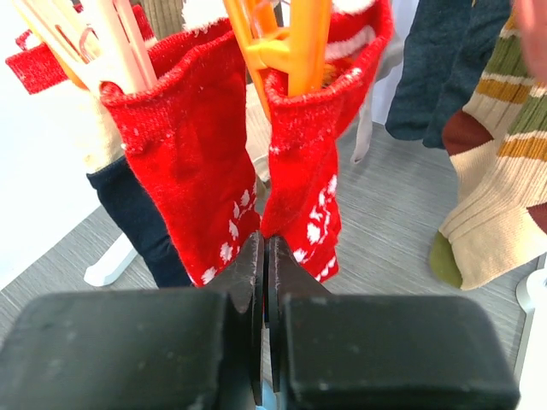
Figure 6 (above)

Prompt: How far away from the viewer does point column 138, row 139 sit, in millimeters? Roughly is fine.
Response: 109 millimetres

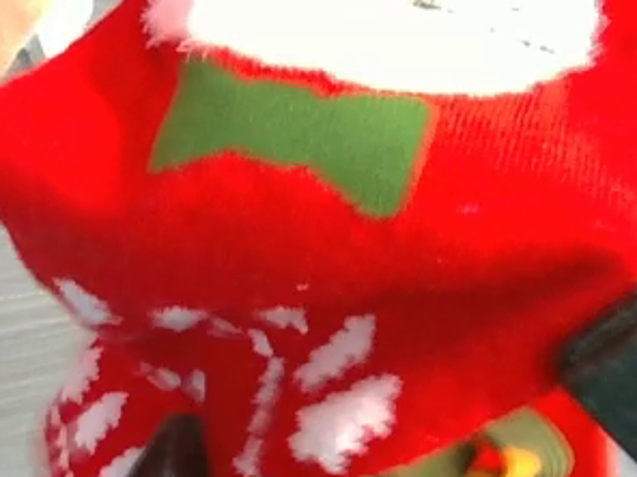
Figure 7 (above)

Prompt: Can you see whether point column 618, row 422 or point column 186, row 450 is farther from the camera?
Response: point column 186, row 450

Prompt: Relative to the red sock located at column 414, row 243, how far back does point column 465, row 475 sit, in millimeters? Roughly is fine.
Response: 447 millimetres

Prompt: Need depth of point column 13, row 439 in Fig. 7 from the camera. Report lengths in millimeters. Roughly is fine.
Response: 399 millimetres

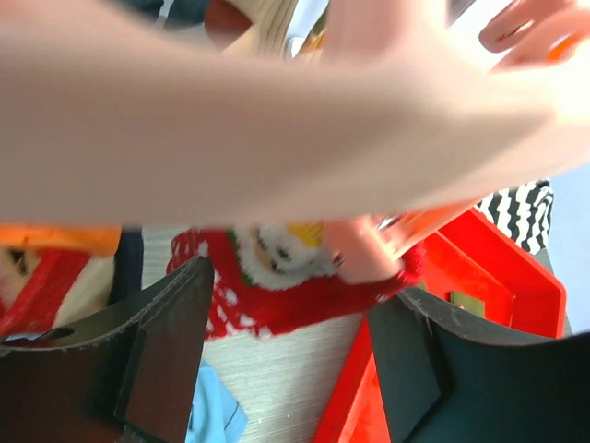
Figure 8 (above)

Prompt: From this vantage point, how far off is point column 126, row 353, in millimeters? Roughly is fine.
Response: 73 millimetres

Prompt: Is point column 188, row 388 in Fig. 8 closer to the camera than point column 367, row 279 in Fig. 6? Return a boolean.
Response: true

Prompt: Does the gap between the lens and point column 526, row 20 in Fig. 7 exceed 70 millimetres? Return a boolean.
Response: true

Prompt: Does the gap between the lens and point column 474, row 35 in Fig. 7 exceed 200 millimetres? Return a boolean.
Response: false

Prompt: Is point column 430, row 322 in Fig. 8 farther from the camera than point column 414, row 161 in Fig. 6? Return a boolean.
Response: false

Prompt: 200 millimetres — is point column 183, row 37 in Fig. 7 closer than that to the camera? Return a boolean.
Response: true

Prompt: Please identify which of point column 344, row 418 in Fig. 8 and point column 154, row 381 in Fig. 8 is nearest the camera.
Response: point column 154, row 381 in Fig. 8

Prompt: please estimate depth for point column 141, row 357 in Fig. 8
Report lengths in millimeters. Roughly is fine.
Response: 80 millimetres

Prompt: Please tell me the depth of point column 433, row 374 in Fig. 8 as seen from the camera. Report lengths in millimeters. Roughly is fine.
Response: 77 millimetres

